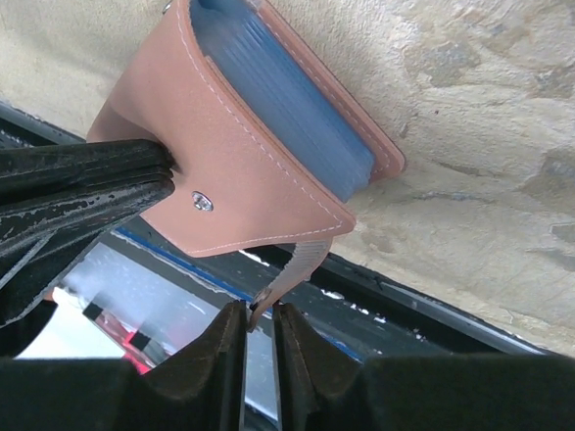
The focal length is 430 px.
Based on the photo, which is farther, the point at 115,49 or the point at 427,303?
the point at 427,303

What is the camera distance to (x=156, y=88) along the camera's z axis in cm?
11.2

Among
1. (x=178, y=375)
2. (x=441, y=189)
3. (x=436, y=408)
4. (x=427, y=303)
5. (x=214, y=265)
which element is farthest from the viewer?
(x=214, y=265)

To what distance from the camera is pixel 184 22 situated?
9.3 centimetres

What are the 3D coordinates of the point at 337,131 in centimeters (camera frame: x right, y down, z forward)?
(1.3, -2.2, 11.4)

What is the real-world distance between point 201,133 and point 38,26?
0.339 ft

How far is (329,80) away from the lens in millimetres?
110

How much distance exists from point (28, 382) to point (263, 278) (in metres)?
0.213

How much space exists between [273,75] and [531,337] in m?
0.136

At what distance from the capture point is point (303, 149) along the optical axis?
0.108 m

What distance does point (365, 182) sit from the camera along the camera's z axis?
0.397ft

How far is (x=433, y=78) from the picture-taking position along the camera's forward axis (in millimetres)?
98

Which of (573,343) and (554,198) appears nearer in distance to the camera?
(554,198)

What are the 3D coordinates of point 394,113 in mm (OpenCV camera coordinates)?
(28, -27, 111)

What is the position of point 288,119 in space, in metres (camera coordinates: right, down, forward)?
(0.000, -0.024, 0.106)

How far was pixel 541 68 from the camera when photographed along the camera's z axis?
0.279 feet

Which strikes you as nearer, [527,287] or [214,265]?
[527,287]

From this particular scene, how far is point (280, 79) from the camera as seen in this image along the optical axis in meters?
0.106

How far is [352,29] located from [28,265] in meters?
0.122

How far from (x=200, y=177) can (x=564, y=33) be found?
0.096m

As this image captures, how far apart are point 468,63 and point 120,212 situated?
3.98 inches

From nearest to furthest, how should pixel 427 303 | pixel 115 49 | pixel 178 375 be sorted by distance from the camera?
pixel 178 375
pixel 115 49
pixel 427 303

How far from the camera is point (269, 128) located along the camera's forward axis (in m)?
0.102
